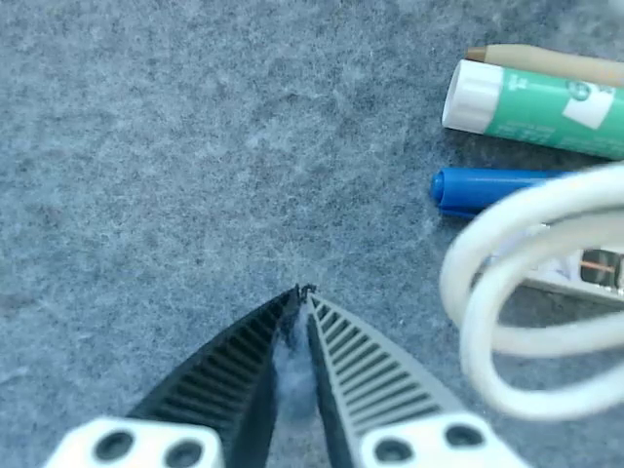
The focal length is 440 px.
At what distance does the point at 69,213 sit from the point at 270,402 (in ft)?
0.297

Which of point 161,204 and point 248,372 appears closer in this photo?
point 248,372

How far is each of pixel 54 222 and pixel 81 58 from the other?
0.184ft

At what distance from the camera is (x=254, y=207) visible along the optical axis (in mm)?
139

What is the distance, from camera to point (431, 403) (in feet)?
0.266

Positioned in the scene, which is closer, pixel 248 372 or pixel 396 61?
pixel 248 372

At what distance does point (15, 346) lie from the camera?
0.443ft

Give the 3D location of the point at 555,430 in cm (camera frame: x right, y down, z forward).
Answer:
(6.8, 5.6, 12.6)

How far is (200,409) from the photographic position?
0.271 ft

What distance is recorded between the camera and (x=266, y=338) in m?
0.107

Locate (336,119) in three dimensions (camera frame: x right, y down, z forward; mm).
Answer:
(7, -37, 142)

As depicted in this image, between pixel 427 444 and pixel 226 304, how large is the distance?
80mm

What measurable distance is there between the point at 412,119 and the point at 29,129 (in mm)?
125

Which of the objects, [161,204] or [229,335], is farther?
[161,204]

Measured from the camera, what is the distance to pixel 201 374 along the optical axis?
9.1 centimetres

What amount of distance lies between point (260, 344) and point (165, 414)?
28 millimetres

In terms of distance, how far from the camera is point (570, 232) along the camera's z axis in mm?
89

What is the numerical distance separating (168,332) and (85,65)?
0.093 meters

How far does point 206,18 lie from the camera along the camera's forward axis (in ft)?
0.490

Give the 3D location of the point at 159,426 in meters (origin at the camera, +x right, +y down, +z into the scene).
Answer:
(-0.026, 0.033, 0.075)

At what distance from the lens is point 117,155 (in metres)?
0.143
